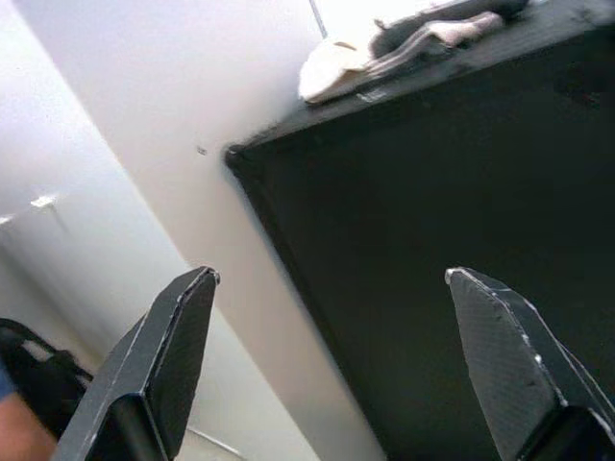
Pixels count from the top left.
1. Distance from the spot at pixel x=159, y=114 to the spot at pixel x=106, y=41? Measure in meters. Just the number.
0.09
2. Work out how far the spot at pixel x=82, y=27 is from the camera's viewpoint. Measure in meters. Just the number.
0.39
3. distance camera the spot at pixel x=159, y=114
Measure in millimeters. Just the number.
461
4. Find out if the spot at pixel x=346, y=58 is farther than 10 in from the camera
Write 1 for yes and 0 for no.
1
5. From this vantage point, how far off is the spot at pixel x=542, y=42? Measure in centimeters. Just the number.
29
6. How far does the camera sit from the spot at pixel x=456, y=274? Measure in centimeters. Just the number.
11
